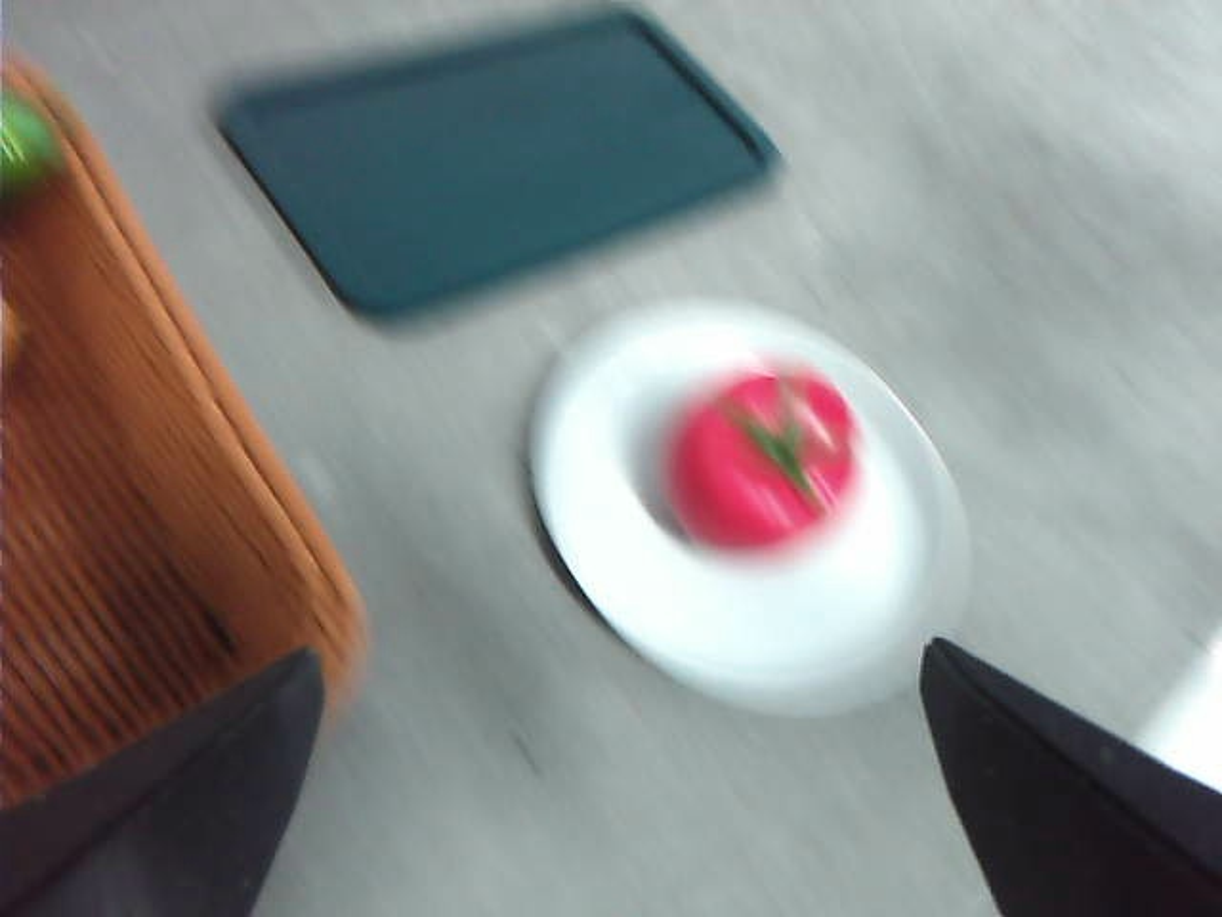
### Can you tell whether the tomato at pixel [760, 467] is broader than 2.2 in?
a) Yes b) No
a

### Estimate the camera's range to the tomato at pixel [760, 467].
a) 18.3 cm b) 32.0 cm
b

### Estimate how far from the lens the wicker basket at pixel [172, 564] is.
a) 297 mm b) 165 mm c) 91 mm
a

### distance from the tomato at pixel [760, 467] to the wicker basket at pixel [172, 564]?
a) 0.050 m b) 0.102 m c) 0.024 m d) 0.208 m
d

